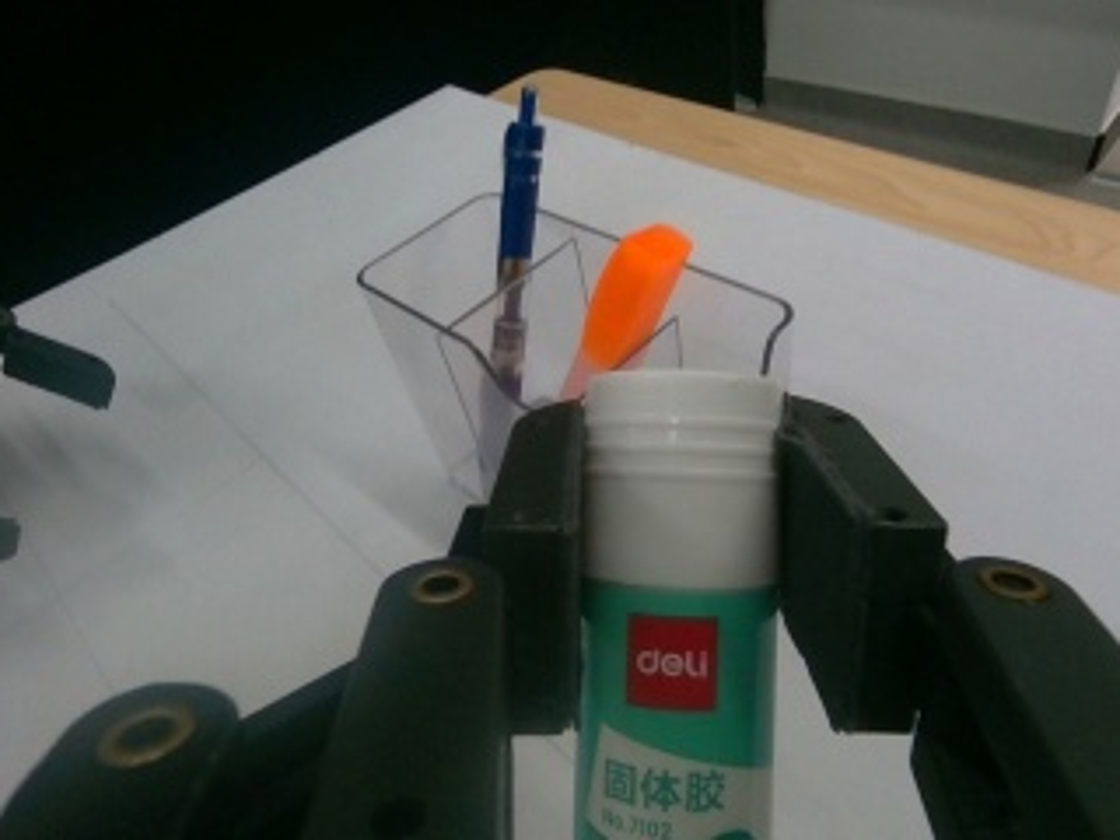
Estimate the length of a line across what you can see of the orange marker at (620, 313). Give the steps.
Real size ≈ 1.9 cm
Edges: (592, 300), (652, 328)
Apparent size = sqrt((652 - 592)^2 + (328 - 300)^2) = 66 px
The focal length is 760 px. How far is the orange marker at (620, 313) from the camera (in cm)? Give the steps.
Depth = focal length * real size / apparent size = 760 * 1.9 / 66 = 21.9 cm
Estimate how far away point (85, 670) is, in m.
0.272
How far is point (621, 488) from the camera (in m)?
0.080
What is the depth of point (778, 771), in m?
0.217
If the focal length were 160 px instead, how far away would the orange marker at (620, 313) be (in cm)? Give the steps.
Depth = focal length * real size / apparent size = 160 * 1.9 / 66 = 4.6 cm
